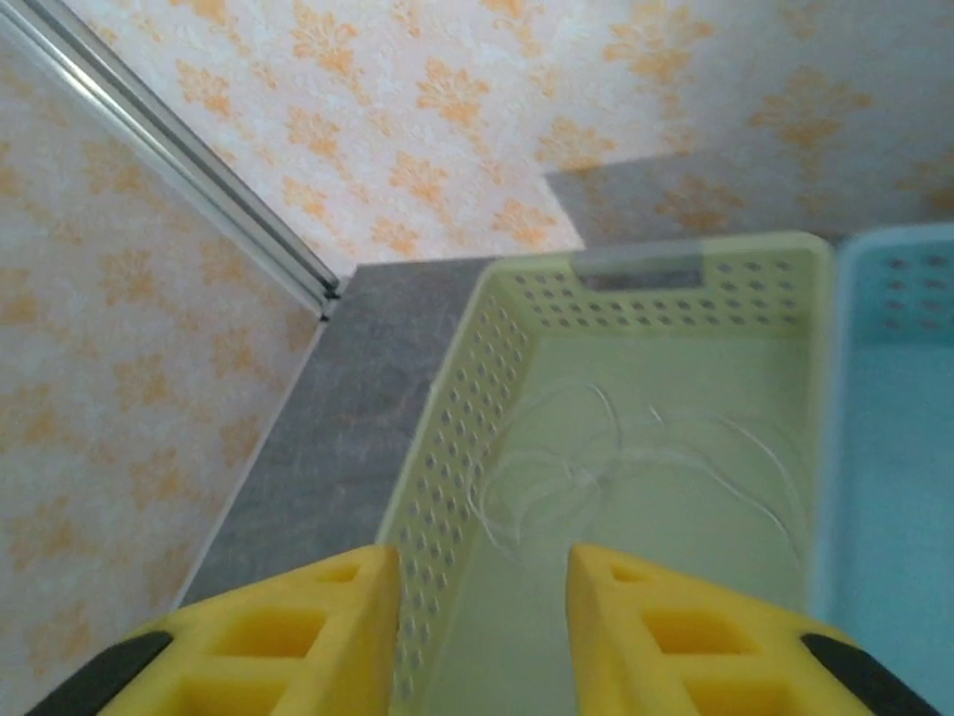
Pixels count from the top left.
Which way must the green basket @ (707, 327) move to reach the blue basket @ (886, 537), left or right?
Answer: Right.
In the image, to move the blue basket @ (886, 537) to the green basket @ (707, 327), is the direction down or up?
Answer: Up.
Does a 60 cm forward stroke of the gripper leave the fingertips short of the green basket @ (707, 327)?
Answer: Nope.
